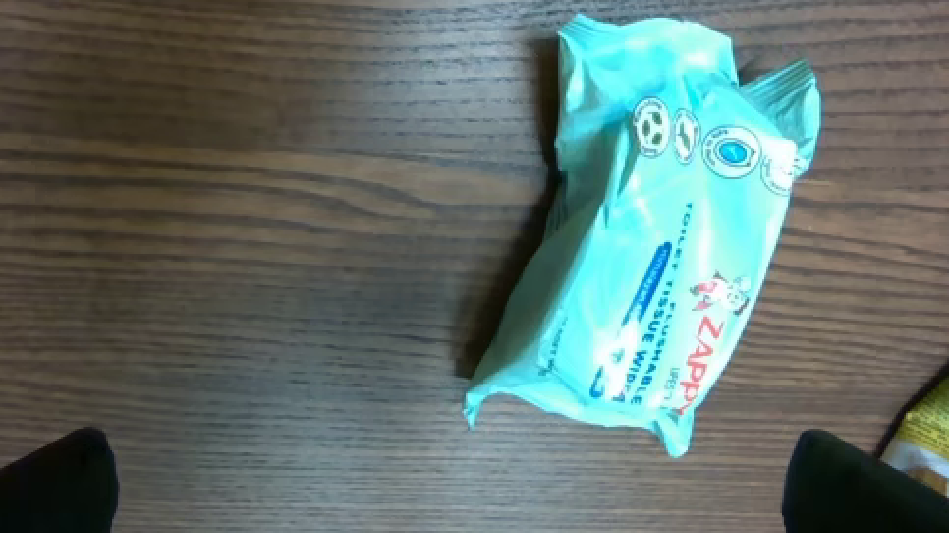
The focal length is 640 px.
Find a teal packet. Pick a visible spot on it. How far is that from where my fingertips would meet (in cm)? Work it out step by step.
Where the fingertips would meet: pixel (432, 466), depth ~ 9.5 cm
Teal packet: pixel (686, 148), depth ~ 15.8 cm
Forward = object depth - fingertip depth = 15.8 - 9.5 = 6.3 cm
Right of the fingertips ~ 6.2 cm
Down from the fingertips ~ -5.6 cm
Straight-line distance = sqrt(forward**2 + right**2 + down**2) = sqrt(6.3**2 + 6.2**2 + (-5.6)**2) = 10.5 cm
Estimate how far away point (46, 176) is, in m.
0.179
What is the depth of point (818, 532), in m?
0.079
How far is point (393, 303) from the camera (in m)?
0.200
